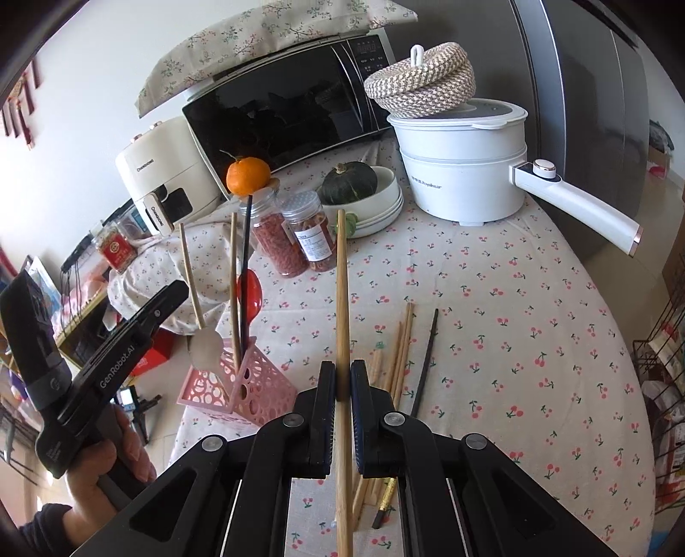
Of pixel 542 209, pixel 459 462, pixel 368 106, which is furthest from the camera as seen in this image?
pixel 368 106

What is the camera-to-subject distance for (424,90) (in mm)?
249

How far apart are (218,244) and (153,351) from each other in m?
0.630

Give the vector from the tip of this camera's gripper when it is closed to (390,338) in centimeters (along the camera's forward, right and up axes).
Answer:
(17.3, 5.3, -0.7)

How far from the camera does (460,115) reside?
27.5cm

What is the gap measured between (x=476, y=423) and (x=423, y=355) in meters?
0.095

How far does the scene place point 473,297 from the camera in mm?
300

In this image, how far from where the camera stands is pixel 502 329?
0.848ft

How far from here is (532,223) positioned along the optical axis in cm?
34.2

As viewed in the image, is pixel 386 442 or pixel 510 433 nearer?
pixel 386 442

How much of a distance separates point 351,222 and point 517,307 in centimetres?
25.3

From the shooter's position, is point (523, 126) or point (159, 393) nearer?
point (523, 126)

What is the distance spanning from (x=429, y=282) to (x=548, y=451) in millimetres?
254

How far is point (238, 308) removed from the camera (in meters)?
0.211

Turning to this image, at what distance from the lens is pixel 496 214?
348 millimetres

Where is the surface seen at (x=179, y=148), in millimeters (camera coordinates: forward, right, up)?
(468, -400, 370)

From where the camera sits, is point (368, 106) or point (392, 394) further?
point (368, 106)

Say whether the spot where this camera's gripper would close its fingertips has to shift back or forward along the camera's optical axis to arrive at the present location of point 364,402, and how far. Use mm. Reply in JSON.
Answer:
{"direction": "back", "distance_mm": 45}

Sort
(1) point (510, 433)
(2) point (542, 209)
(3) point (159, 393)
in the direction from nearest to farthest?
(1) point (510, 433) → (2) point (542, 209) → (3) point (159, 393)

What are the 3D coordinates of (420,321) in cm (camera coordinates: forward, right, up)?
(30.4, 9.0, -2.4)

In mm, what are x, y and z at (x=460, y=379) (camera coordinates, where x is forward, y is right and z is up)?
(240, 117, -79)

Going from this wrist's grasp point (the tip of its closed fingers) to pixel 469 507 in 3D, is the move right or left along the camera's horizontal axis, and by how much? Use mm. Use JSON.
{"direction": "right", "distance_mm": 31}

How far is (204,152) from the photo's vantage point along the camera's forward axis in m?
0.431

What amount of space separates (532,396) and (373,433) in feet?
0.729

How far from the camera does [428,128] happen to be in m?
0.282

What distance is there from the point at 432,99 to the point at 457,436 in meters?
0.389

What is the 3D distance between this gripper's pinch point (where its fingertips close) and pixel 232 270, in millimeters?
133
